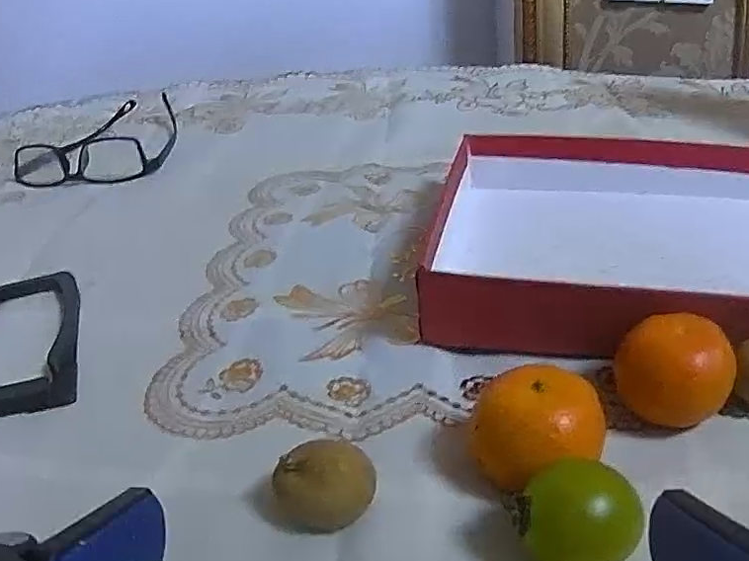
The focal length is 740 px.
Q: If I push the red cardboard tray at x=557, y=241 from its left side, will it move toward the centre or away from the centre of the photo?
A: Away from the centre.
Q: To widen the gap between the small yellow-brown fruit at x=321, y=482 and the orange at x=540, y=415 by moving only the small yellow-brown fruit at x=321, y=482, should it be shoved right or left in the image?
A: Left.
Q: Which way in the image would the small yellow-brown fruit at x=321, y=482 need to slide to cover the orange at x=540, y=415, left or right?
A: Right.
Q: I want a half-size crop that excludes the part of the red cardboard tray at x=557, y=241. Which half do I discard, left or right?
A: Right.
